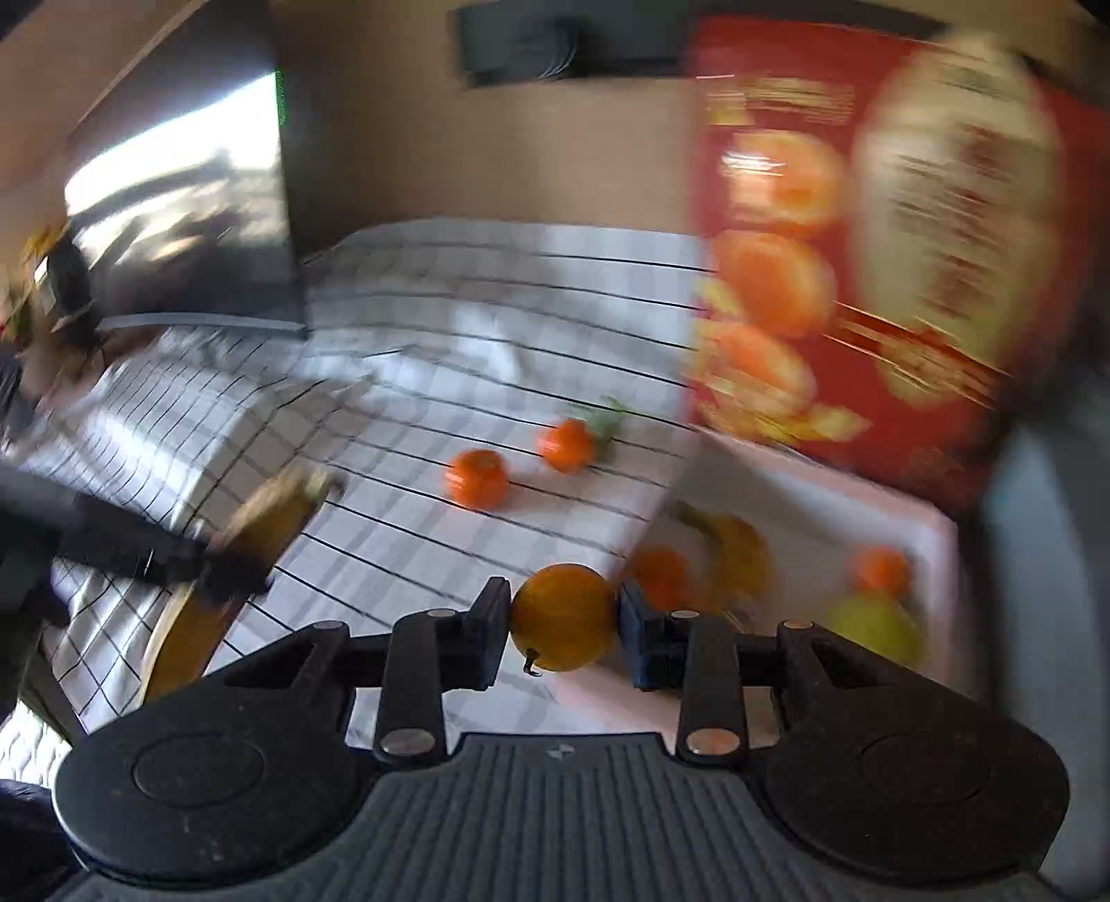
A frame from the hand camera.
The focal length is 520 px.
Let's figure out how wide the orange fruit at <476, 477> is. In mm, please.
49 millimetres

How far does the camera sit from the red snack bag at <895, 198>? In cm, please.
22.5 centimetres

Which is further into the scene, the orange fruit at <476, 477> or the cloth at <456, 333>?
the cloth

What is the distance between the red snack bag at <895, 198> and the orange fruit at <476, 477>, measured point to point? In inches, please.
13.9 inches

